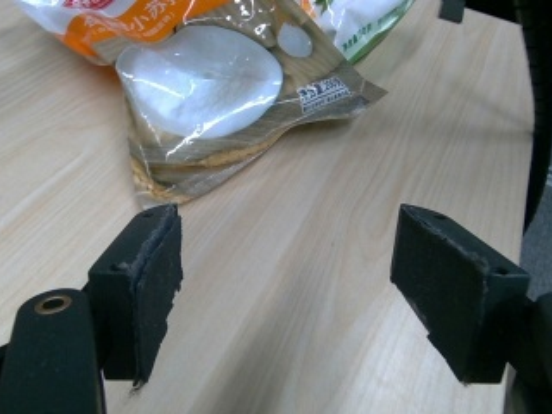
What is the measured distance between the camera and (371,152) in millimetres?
230

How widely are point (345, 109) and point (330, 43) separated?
2.01 inches

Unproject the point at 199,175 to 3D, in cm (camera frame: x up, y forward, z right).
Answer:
(1.6, 19.1, -4.0)

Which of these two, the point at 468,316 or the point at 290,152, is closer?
the point at 468,316

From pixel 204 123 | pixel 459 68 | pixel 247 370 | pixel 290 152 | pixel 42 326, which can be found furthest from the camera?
pixel 459 68

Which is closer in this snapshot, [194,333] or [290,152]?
[194,333]

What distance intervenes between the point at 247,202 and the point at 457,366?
13.3 centimetres

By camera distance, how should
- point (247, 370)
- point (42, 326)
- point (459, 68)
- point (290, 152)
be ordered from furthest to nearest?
point (459, 68)
point (290, 152)
point (247, 370)
point (42, 326)

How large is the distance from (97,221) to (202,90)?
8.6cm

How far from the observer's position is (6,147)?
0.634 ft

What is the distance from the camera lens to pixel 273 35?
0.230 meters

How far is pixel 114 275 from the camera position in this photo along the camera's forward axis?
66mm

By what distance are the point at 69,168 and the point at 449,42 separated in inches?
12.29

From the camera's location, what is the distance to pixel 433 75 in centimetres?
29.1

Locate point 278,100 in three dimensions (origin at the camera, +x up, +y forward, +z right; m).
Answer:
(0.057, 0.202, 0.001)

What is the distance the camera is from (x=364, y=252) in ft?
0.611

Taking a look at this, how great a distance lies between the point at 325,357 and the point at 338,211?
76 millimetres

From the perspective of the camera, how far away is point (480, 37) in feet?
1.104

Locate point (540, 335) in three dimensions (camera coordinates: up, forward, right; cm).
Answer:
(-2.1, 6.4, 4.4)

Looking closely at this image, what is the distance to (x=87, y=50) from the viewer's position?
0.205 m

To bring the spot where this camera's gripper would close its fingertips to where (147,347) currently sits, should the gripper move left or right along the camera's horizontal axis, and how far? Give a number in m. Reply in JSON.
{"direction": "left", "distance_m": 0.029}

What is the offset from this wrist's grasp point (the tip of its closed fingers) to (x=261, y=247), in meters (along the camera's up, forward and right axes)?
(-0.013, 0.067, -0.011)

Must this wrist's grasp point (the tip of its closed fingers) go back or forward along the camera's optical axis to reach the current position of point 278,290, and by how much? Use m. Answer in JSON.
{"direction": "forward", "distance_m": 0.055}

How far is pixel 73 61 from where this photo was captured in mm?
244

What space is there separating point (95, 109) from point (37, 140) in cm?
3.8

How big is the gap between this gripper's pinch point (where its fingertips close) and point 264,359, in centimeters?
6.6
